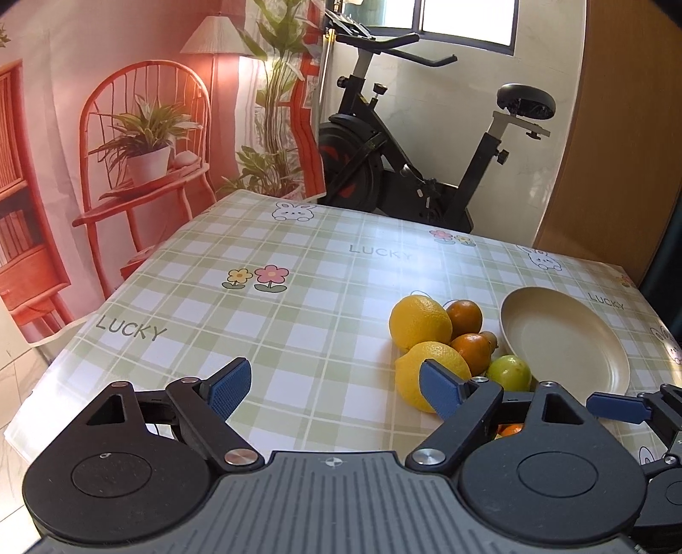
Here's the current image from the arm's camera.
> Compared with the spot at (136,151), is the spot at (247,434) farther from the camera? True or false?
false
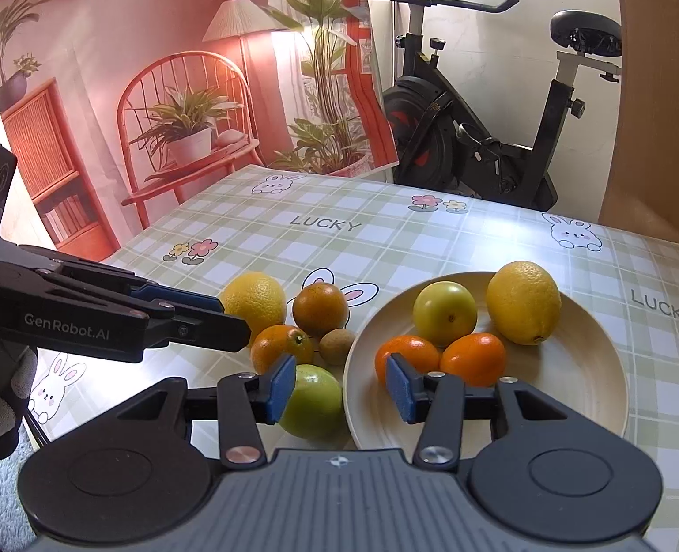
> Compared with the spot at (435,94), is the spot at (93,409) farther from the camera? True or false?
false
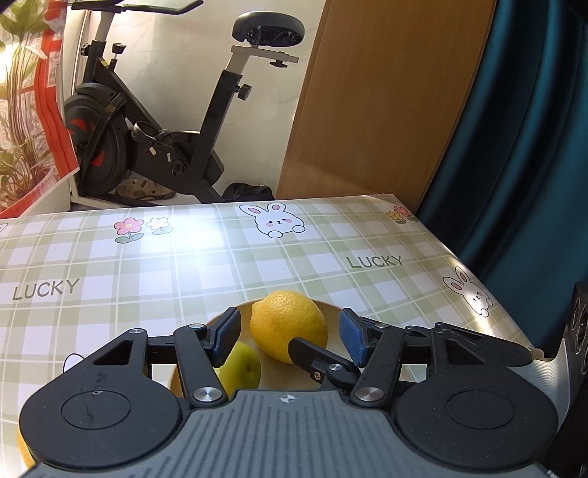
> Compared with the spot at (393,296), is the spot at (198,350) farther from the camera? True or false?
false
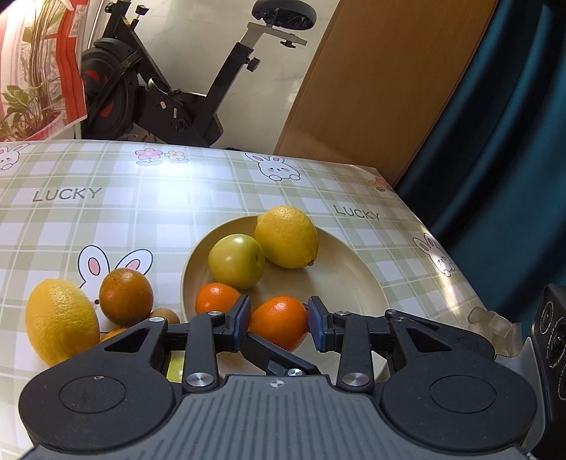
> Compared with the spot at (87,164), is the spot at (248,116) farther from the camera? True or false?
true
